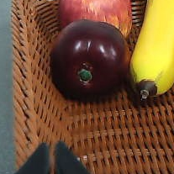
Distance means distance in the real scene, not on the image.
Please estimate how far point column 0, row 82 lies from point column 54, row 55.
84 millimeters
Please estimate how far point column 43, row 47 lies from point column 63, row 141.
107 millimeters
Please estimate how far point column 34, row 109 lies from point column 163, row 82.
110 millimeters
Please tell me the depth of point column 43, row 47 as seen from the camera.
347 millimeters
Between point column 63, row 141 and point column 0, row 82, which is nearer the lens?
point column 63, row 141
